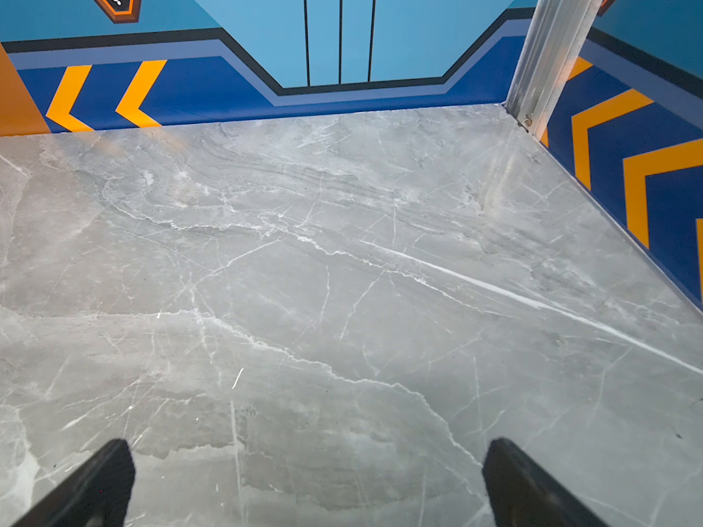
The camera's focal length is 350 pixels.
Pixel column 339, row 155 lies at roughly 13.3 inches from the camera.
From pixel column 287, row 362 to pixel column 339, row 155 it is 8.2 inches.
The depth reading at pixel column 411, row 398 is 7.4 inches.
